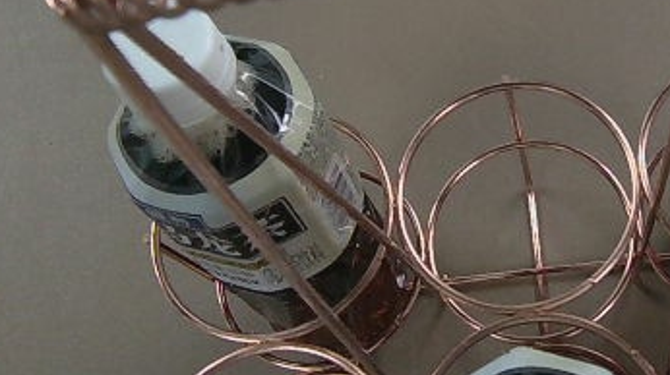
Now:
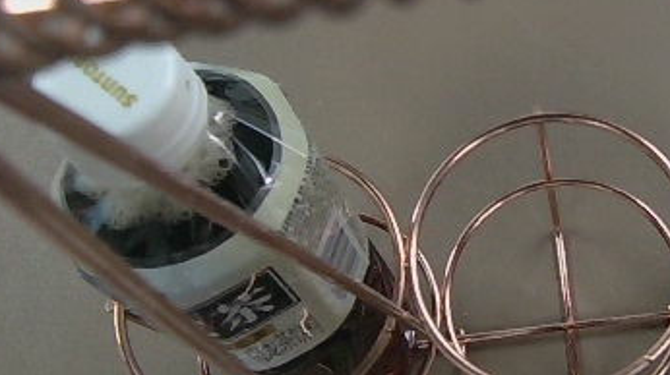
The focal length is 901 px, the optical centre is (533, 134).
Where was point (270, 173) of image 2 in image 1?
[284, 122]
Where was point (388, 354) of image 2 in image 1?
[380, 289]
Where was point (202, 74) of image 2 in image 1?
[232, 43]
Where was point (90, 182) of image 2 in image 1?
[142, 125]
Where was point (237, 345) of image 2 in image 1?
[255, 265]
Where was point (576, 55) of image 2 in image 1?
[549, 35]
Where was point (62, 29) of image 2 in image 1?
out of view
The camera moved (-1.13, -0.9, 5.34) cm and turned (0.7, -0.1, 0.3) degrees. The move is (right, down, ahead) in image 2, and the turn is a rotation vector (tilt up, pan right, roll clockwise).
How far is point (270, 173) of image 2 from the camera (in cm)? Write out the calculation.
Match in image 1: (284, 122)
Lens distortion: small
With the camera's turn undone = (284, 122) rotated by (-0.7, 0.1, -0.3) degrees = (286, 134)
Disparity in y = 134 - 173 = -39 px
Pixels from centre = 134 - 134 = 0 px
Depth = (focal length * move down - pixels from centre * move ahead) / disparity = (901 * (-0.9) - 0 * 5.34) / (-39) = (-810.9 - 0) / (-39) = -810.9 / (-39) = 20.8 cm
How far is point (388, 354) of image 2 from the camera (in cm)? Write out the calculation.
Match in image 1: (380, 289)
Lens distortion: small
With the camera's turn undone = (380, 289) rotated by (-0.7, 0.1, -0.3) degrees = (382, 301)
Disparity in y = 301 - 354 = -53 px
Pixels from centre = 301 - 134 = 167 px
Depth = (focal length * move down - pixels from centre * move ahead) / disparity = (901 * (-0.9) - 167 * 5.34) / (-53) = (-810.9 - 891.78) / (-53) = -1702.68 / (-53) = 32.1 cm
